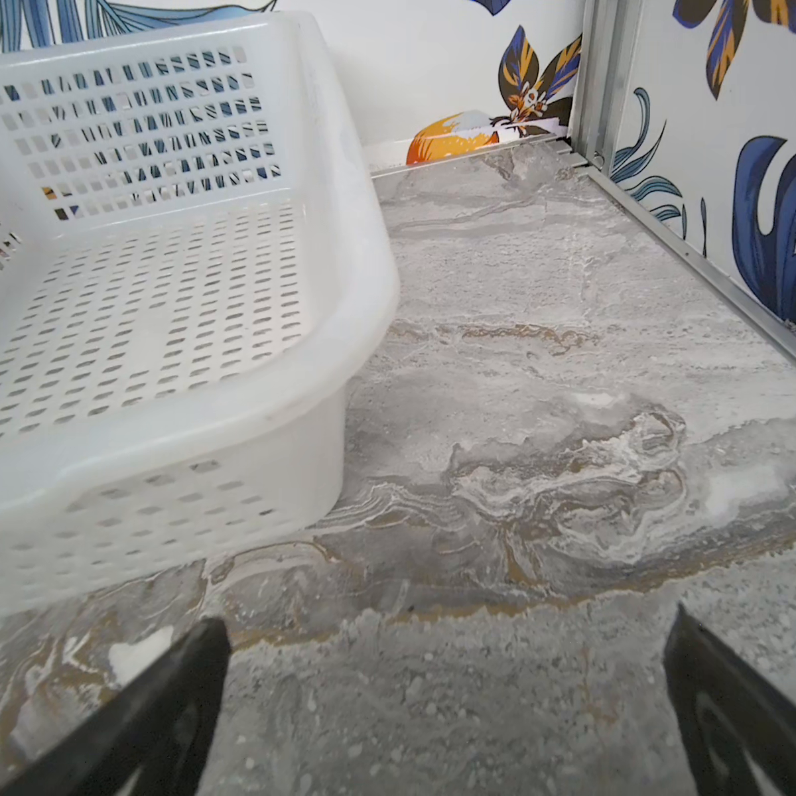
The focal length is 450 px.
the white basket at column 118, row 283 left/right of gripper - Left.
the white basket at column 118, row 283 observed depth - 0.302 m.
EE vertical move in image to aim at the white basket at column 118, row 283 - Up.
